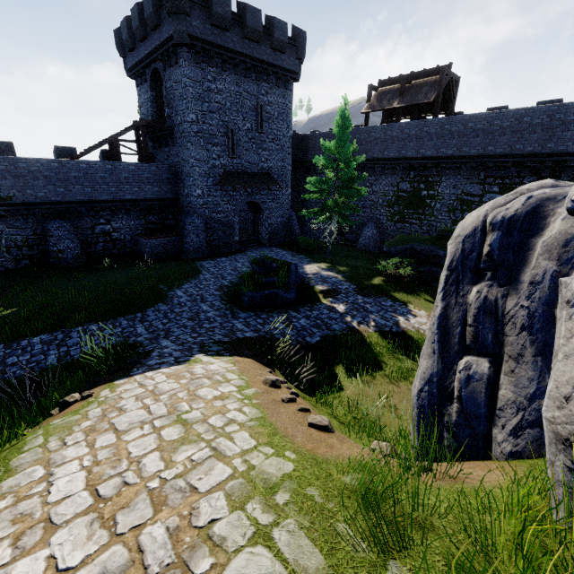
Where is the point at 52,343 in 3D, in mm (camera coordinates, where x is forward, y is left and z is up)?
(10352, 8459, -2022)

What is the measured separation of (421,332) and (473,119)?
16.4m

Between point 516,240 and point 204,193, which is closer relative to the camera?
point 516,240

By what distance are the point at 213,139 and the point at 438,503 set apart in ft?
78.1

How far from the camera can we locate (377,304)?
47.2 ft

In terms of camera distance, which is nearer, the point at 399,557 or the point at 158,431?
the point at 399,557

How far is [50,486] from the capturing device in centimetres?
262

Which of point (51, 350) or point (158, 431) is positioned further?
point (51, 350)

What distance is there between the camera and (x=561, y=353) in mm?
2168

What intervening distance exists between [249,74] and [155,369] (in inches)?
938

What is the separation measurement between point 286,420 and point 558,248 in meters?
3.95

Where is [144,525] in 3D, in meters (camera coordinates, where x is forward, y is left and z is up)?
(2.13, 1.05, -1.77)

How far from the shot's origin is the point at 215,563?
5.94 feet

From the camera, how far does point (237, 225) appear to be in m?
24.5

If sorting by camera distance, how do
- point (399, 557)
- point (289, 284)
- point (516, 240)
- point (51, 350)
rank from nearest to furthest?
point (399, 557) < point (516, 240) < point (51, 350) < point (289, 284)

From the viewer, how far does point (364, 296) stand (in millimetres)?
15250

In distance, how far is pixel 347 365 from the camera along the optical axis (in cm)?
948

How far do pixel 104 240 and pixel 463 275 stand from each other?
23930mm

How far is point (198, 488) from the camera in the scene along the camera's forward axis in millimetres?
2461

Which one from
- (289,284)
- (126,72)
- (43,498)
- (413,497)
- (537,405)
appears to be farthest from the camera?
(126,72)

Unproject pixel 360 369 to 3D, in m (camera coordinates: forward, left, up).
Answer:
(9.31, -2.37, -2.66)

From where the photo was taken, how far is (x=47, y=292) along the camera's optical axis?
15.2 meters

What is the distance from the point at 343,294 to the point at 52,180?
766 inches
